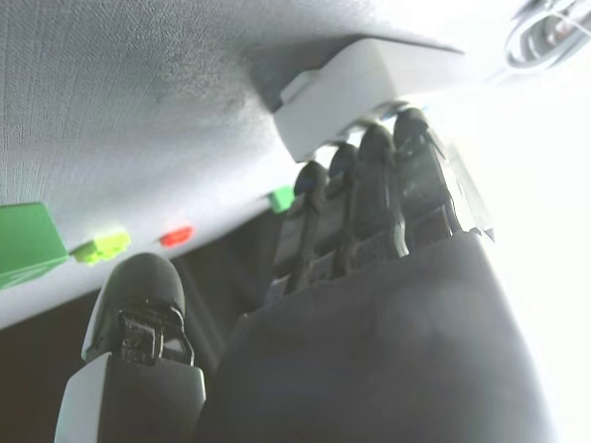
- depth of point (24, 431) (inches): 20.2
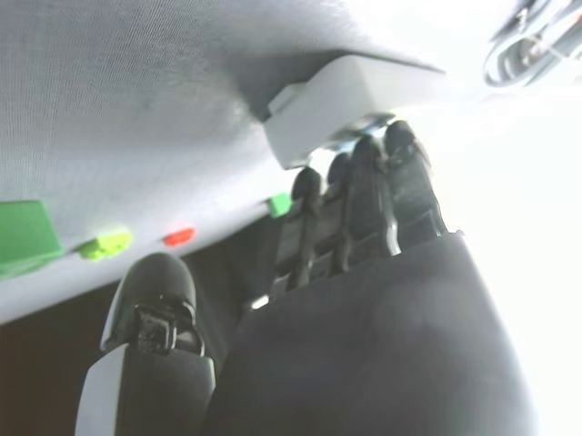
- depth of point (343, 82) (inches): 5.8
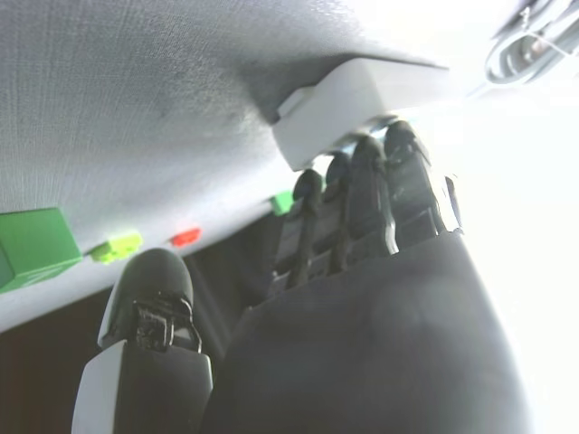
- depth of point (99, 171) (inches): 5.4
